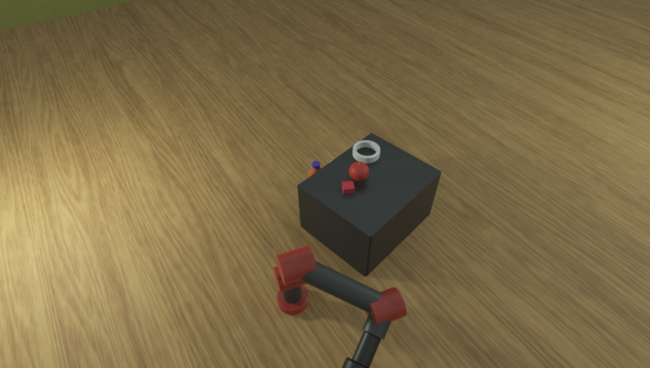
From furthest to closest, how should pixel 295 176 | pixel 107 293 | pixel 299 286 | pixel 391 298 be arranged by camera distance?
pixel 295 176 → pixel 107 293 → pixel 299 286 → pixel 391 298

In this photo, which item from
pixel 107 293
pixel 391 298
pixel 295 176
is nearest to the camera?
pixel 391 298

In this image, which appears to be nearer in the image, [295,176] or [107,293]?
[107,293]

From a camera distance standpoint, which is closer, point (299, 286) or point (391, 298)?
point (391, 298)

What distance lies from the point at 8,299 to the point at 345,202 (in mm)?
1119

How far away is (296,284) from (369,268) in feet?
0.931

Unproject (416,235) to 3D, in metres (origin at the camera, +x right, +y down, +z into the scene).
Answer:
(0.331, 0.187, 1.458)

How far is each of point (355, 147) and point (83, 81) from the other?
1.686m

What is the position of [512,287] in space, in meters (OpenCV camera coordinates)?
(0.608, 0.337, 1.308)

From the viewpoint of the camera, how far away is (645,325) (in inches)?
47.92

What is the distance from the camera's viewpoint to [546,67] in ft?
7.529

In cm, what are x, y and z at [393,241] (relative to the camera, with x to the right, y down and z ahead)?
(23.2, 19.3, 136.3)

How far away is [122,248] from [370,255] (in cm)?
87.6

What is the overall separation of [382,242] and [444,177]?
21.35 inches

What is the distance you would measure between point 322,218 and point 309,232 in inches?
5.93

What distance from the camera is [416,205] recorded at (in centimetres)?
135.0

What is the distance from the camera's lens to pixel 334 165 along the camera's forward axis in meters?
1.403

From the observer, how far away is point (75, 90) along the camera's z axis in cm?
214.5

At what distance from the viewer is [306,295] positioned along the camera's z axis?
1.254 metres

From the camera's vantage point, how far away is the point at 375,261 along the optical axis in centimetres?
132.9

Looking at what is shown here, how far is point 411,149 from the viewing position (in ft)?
5.883

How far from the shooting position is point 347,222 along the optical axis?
1.231m
